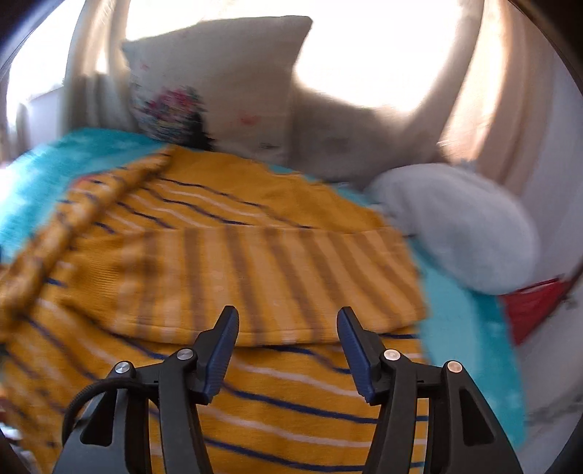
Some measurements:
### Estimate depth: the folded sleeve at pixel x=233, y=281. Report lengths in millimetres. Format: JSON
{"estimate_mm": 179}

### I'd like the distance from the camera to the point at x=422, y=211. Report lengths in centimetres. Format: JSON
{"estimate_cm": 32.2}

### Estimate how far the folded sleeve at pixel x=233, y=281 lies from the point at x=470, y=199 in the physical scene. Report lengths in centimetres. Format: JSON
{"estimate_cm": 36.4}

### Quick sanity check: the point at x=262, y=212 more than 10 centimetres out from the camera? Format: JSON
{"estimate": true}

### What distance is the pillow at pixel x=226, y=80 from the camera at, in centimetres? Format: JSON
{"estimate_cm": 25.2}

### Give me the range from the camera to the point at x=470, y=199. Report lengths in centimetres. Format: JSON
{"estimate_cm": 26.4}

